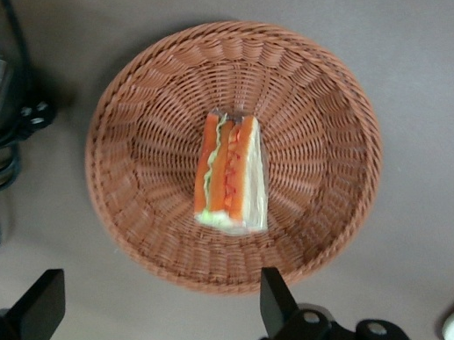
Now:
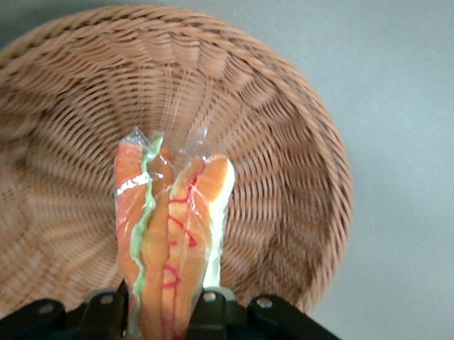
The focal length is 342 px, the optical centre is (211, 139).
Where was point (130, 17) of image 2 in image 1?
[216, 31]
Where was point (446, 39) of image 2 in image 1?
[448, 20]
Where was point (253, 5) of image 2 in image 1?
[296, 10]
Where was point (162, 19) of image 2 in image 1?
[239, 30]
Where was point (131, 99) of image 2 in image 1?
[211, 88]
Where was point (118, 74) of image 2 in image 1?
[200, 71]
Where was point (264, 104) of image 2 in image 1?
[310, 83]
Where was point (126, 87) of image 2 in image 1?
[207, 80]
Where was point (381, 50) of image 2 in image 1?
[396, 34]
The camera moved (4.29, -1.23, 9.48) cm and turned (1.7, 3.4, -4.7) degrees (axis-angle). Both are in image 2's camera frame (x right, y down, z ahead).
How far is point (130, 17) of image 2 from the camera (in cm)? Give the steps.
Same point in image 1: (216, 31)
Lens distortion: small
Corrected for the turn = (216, 31) rotated by (-1.7, -3.4, 4.7) degrees = (204, 42)
Disparity in x = 204 − 130 = 74 px
Pixels from centre = 204 − 211 = -7 px
Depth = (focal length × move right − pixels from centre × move ahead) / disparity = (342 × 4.29 − (-7) × 9.48) / 74 = (1467.18 − (-66.36)) / 74 = 1533.54 / 74 = 20.7 cm
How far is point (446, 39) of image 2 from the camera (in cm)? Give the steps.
Same point in image 1: (448, 20)
Lens distortion: small
Corrected for the turn = (448, 20) rotated by (-1.7, -3.4, 4.7) degrees = (425, 54)
Disparity in x = 425 − 446 = -21 px
Pixels from centre = 425 − 211 = 214 px
Depth = (focal length × move right − pixels from centre × move ahead) / disparity = (342 × 4.29 − 214 × 9.48) / (-21) = (1467.18 − 2028.72) / (-21) = -561.54 / (-21) = 26.7 cm
